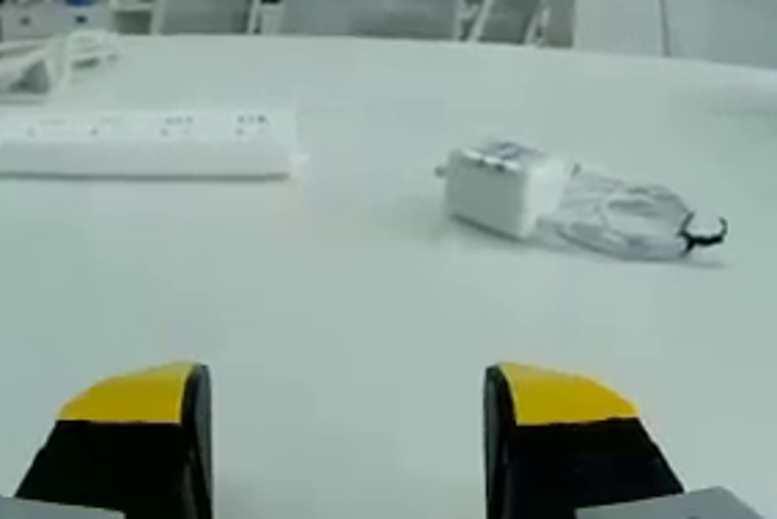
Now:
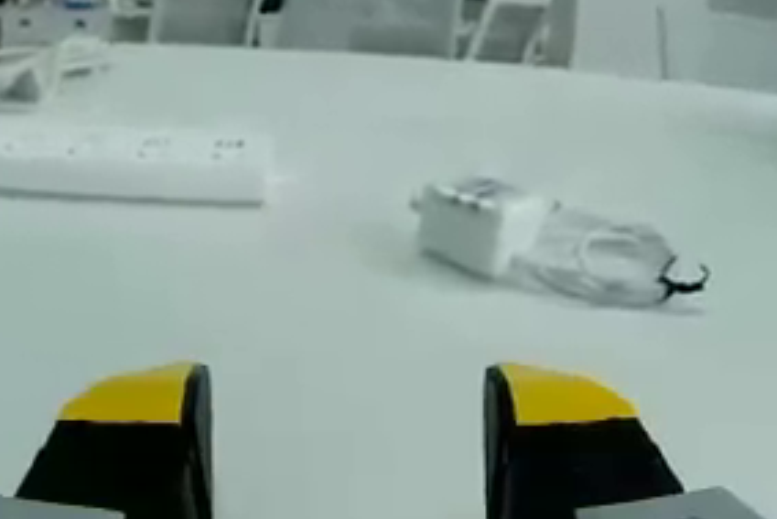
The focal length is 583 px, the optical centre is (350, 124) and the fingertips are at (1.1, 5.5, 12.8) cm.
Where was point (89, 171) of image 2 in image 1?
[112, 152]
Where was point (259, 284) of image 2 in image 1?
[289, 252]
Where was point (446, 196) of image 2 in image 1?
[472, 159]
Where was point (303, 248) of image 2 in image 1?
[325, 220]
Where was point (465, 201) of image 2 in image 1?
[491, 164]
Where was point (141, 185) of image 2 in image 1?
[164, 163]
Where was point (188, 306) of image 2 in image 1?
[209, 281]
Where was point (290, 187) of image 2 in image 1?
[309, 165]
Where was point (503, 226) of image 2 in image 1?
[528, 188]
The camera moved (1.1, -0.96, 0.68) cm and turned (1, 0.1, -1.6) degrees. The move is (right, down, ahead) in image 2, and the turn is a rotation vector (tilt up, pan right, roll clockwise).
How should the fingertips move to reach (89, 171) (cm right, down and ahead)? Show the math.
Same point in image 1: (112, 152)
Lens distortion: too large to triangulate
Depth by eye ≈ 30.6 cm
Right of the camera ≈ -14.8 cm
Down from the camera ≈ 2.7 cm
From the fingertips = (right, down, depth) - fingertips = (-14.8, 2.7, 30.6) - (1.1, 5.5, 12.8) = (-15.9, -2.8, 17.8) cm
If I closed now, would that point be between the fingertips? no
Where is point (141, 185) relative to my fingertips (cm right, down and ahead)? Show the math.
Same point in image 1: (164, 163)
Lens distortion: too large to triangulate
Depth by eye ≈ 30.9 cm
Right of the camera ≈ -11.7 cm
Down from the camera ≈ 3.4 cm
From the fingertips = (right, down, depth) - fingertips = (-11.7, 3.4, 30.9) - (1.1, 5.5, 12.8) = (-12.8, -2.1, 18.1) cm
If I closed now, would that point be between the fingertips? no
